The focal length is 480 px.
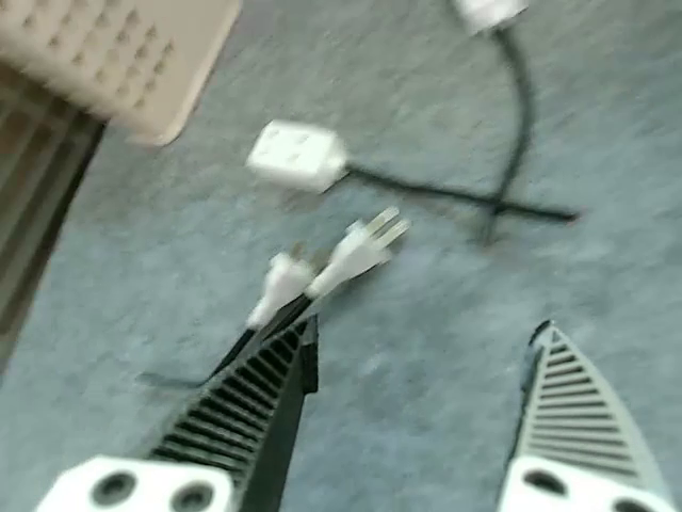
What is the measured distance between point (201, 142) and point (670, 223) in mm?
281

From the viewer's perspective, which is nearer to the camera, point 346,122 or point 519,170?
point 519,170

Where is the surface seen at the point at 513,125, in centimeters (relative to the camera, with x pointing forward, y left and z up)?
(21.3, -7.6, 5.8)

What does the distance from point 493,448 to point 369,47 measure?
0.744ft

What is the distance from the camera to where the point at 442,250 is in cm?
20.7

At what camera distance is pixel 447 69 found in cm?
24.7

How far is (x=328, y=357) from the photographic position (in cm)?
21.6

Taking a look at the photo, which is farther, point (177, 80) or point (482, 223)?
point (177, 80)

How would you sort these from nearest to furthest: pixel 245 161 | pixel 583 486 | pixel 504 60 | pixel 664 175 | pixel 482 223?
pixel 583 486, pixel 664 175, pixel 482 223, pixel 504 60, pixel 245 161

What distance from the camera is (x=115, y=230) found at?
35.1cm

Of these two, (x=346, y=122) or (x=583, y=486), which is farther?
(x=346, y=122)

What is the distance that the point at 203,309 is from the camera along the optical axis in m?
0.271

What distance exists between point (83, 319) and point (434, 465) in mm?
261

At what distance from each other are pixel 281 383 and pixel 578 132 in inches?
6.34

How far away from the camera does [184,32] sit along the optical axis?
34.5 centimetres

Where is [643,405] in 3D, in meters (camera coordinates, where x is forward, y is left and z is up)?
(0.149, -0.093, -0.046)

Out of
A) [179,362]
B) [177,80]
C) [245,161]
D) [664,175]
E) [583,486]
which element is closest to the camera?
[583,486]

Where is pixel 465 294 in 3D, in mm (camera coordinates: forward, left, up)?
(194, -50, -16)

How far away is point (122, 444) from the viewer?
0.263 meters

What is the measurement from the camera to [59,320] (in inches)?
13.55

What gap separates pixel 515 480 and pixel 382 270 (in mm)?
150

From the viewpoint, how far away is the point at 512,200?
19.9 cm

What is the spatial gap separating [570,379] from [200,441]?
0.238ft
